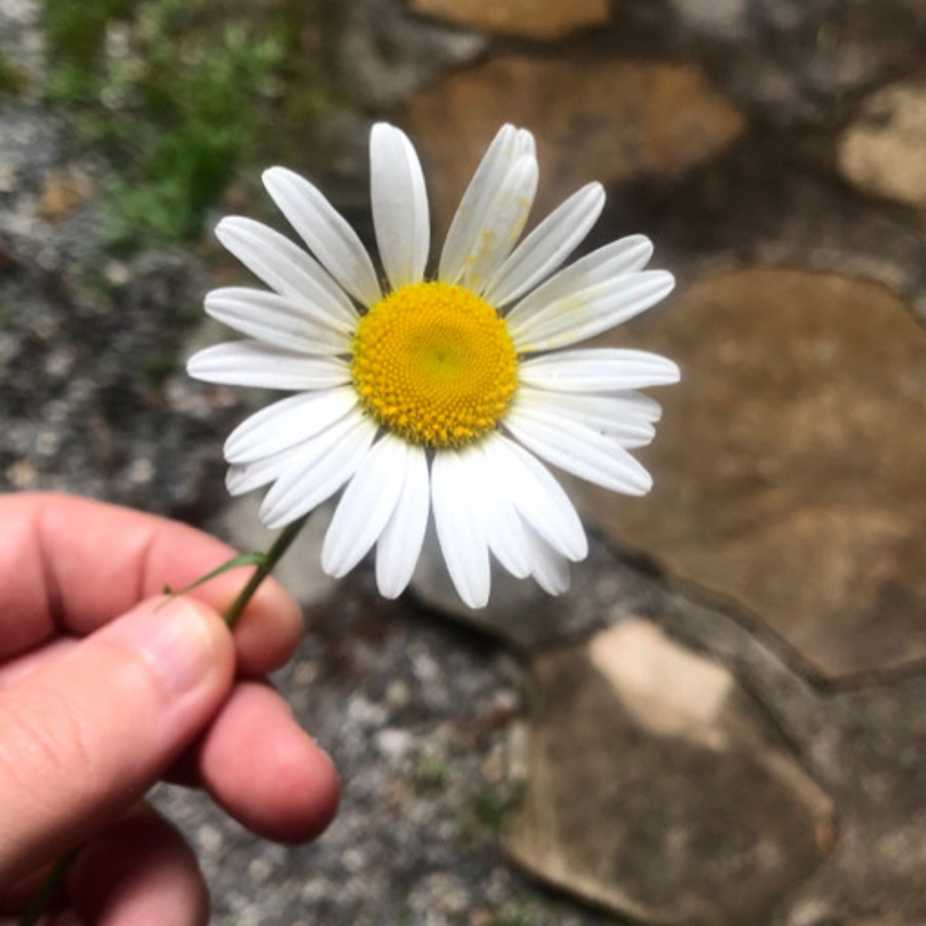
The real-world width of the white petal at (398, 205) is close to 0.5 centimetres.
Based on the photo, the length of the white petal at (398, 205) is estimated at 1.6 centimetres.
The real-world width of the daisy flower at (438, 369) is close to 4.9 centimetres.
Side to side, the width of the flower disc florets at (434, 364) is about 1.7 centimetres.
